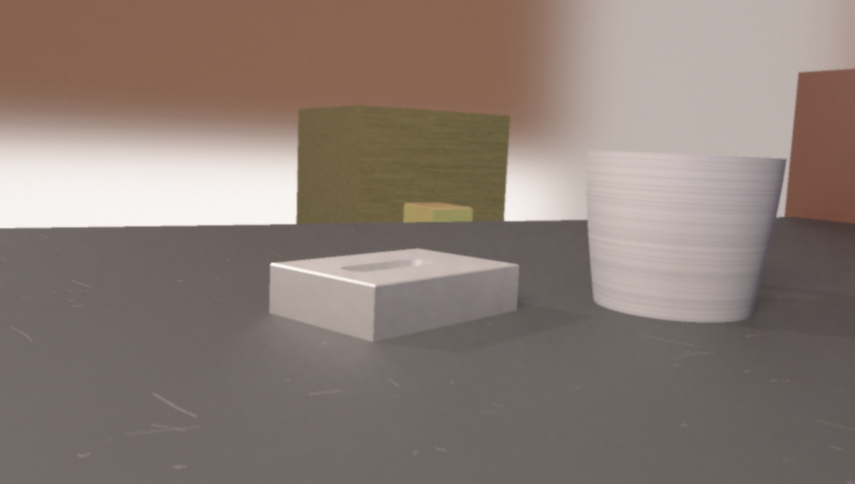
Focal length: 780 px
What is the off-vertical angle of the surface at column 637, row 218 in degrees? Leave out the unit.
6

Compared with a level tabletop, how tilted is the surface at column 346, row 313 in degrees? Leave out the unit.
90

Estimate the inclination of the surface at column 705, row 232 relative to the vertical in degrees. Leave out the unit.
7

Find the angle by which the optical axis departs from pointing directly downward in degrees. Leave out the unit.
83

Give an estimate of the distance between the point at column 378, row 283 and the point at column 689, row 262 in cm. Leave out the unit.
12.8

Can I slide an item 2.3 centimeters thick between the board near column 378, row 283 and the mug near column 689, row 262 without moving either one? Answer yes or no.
Yes.

